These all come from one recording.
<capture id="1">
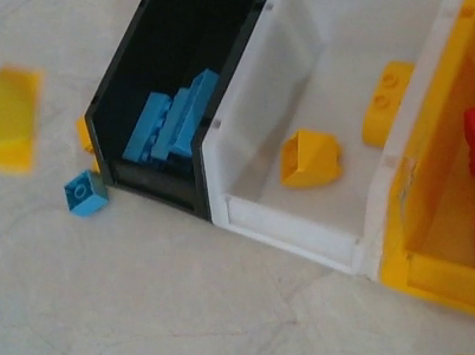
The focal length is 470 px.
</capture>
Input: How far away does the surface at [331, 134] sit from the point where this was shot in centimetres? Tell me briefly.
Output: The camera is separated from the surface at [331, 134] by 35.2 centimeters.
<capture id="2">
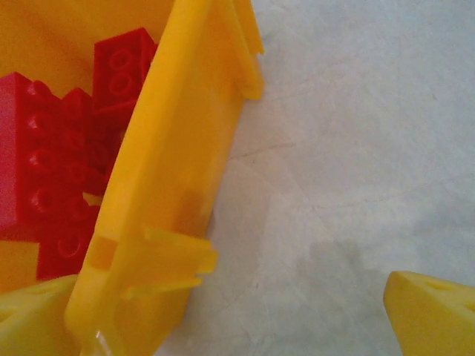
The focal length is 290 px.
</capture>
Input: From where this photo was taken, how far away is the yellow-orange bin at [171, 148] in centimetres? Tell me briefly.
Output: From the viewpoint of this photo, the yellow-orange bin at [171, 148] is 9.3 centimeters away.
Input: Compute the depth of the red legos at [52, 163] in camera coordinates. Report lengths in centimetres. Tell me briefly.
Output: From the lens, the red legos at [52, 163] is about 11.0 centimeters away.
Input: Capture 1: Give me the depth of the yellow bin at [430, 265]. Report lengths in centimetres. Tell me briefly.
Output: The yellow bin at [430, 265] appears at a camera distance of 24.7 centimeters.
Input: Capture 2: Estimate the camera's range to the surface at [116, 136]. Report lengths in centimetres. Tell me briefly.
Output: From the lens, the surface at [116, 136] is about 16.7 centimeters away.
